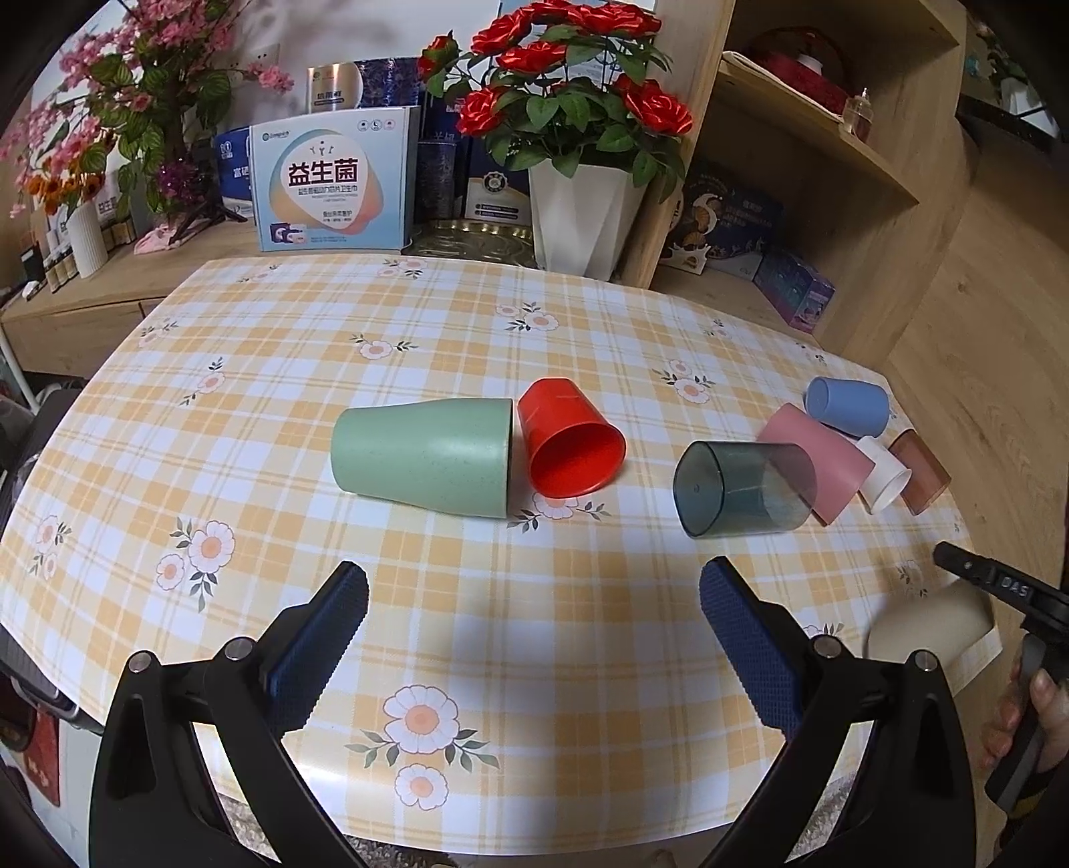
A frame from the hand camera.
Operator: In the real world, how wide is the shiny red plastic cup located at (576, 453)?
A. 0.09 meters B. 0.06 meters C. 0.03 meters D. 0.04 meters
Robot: B.
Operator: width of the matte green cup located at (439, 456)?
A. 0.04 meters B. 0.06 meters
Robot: B.
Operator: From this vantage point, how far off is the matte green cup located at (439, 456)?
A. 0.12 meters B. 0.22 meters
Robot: B.
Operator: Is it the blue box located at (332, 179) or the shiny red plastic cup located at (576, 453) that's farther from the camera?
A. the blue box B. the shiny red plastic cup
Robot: A.
